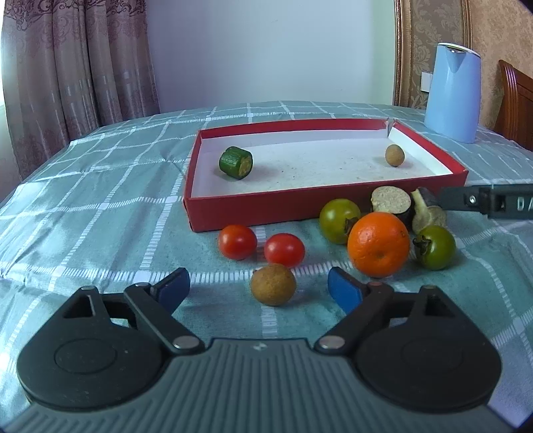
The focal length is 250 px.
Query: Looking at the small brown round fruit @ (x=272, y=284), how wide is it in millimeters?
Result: 26 mm.
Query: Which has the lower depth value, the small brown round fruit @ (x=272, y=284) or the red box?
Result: The small brown round fruit.
